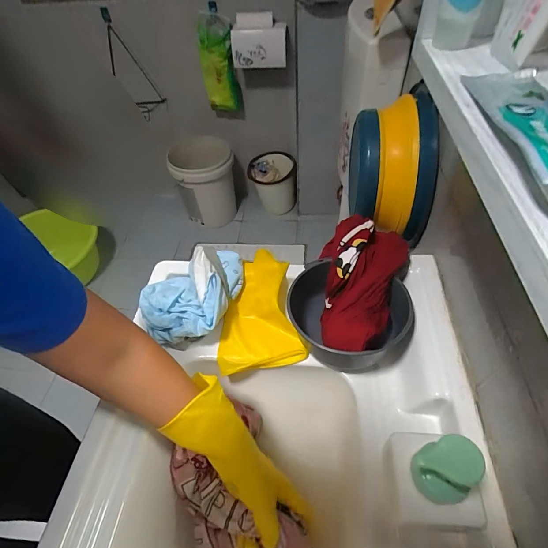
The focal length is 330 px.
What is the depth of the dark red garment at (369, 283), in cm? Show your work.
Endpoints: (371, 219), (330, 348)
Real size ~ 19.5 cm
Size in the image = sqrt((371 - 330)**2 + (348 - 219)**2) = 135 px
Depth = focal length * real size / size in the image = 330 * 19.5 / 135 = 47.7 cm
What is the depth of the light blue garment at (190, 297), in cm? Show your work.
Endpoints: (147, 333), (241, 260)
Real size ~ 18.5 cm
Size in the image = sqrt((241 - 147)**2 + (333 - 260)**2) = 119 px
Depth = focal length * real size / size in the image = 330 * 18.5 / 119 = 51.3 cm
